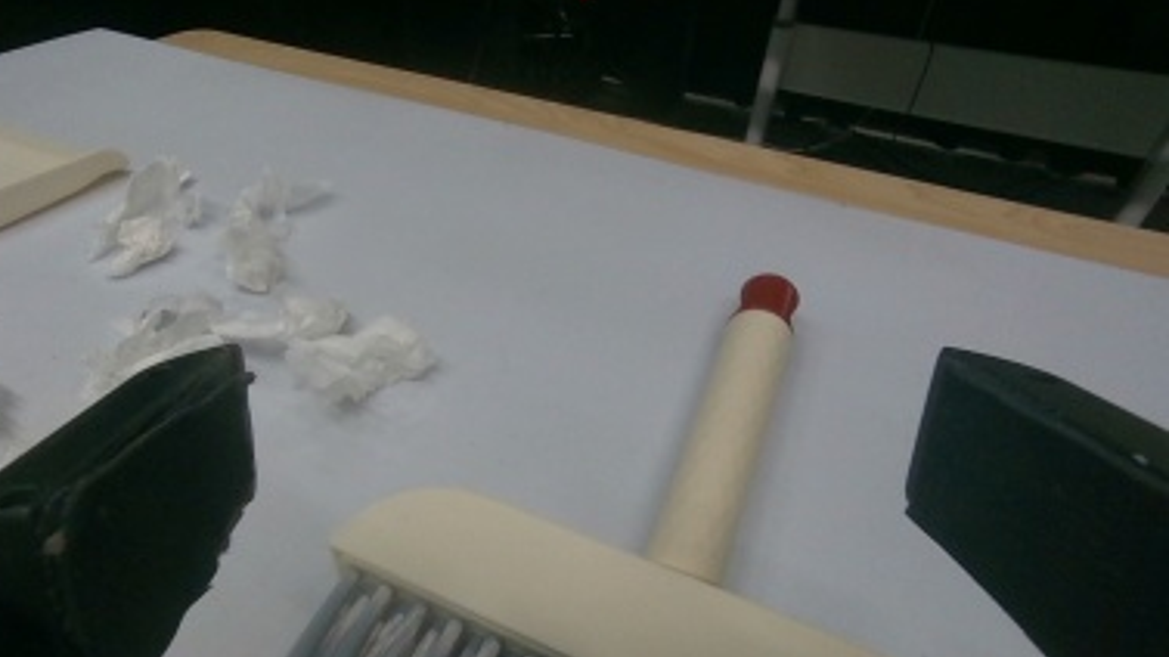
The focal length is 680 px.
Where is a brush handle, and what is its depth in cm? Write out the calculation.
Pixel: (714, 469)
Edges: (699, 414), (760, 435)
Span in the image = √((760 - 699)² + (435 - 414)²) = 65 px
Actual span ≈ 2.0 cm
Distance from the camera = focal length · actual span / span in the image = 680 · 2.0 / 65 = 20.9 cm
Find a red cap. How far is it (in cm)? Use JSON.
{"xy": [770, 295], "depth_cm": 24.9}
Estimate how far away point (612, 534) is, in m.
0.192
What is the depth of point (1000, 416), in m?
0.074
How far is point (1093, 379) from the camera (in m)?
0.246
